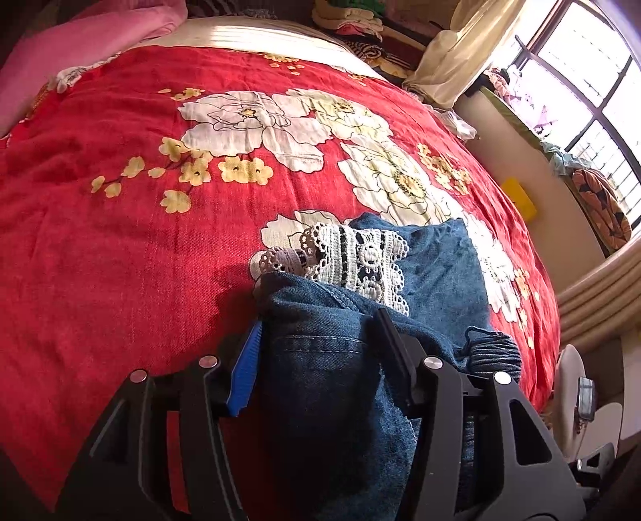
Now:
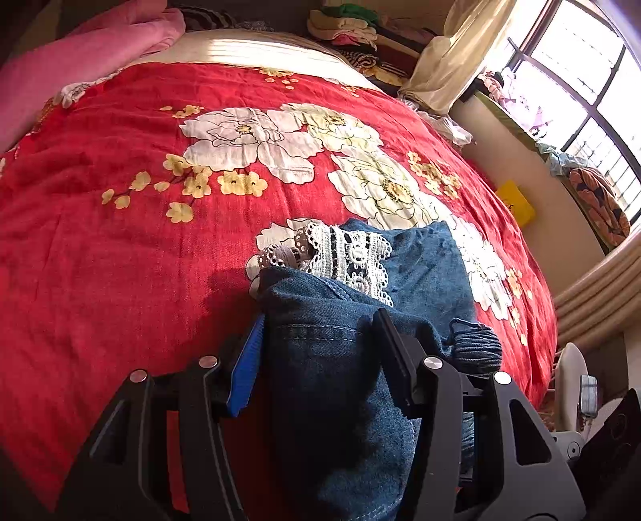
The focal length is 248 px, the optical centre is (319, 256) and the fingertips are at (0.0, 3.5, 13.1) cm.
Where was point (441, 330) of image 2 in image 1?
[457, 337]
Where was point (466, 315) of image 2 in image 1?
[482, 320]
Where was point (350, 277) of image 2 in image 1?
[361, 282]
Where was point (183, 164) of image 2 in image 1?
[180, 148]
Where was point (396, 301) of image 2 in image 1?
[412, 306]
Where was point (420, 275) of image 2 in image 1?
[437, 276]
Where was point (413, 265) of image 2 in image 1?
[430, 266]
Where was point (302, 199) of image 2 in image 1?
[311, 189]
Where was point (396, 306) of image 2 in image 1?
[411, 311]
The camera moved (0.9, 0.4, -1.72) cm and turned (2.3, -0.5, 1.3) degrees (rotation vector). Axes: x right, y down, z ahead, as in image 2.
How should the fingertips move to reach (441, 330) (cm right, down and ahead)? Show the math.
Match in image 1: (457, 337)
Lens distortion: too large to triangulate
Depth ≈ 16.2 cm
Right of the camera ≈ 9.1 cm
Down from the camera ≈ 5.5 cm
Offset = (right, down, depth) - fingertips = (9.1, 5.5, 16.2) - (0.0, 3.5, 13.1) = (9.1, 2.0, 3.1) cm
Between the fingers? no
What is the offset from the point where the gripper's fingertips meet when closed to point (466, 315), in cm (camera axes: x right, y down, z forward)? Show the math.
Match in image 1: (482, 320)
Lens distortion: too large to triangulate
Depth ≈ 17.5 cm
Right of the camera ≈ 12.2 cm
Down from the camera ≈ 4.9 cm
Offset = (right, down, depth) - fingertips = (12.2, 4.9, 17.5) - (0.0, 3.5, 13.1) = (12.2, 1.4, 4.4) cm
Between the fingers? no
